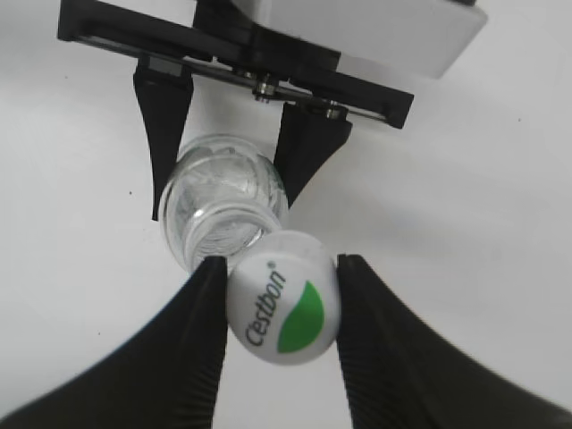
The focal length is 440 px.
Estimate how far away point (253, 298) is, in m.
0.111
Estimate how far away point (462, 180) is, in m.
0.339
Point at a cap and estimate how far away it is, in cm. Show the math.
Pixel: (281, 297)
Edge pixels: (283, 230), (283, 365)
Span in the image = 365 - 230 = 135 px
True span ≈ 3.6 cm
Distance from the camera = focal length × true span / span in the image = 440 × 3.6 / 135 = 11.7 cm
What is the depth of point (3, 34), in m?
0.265
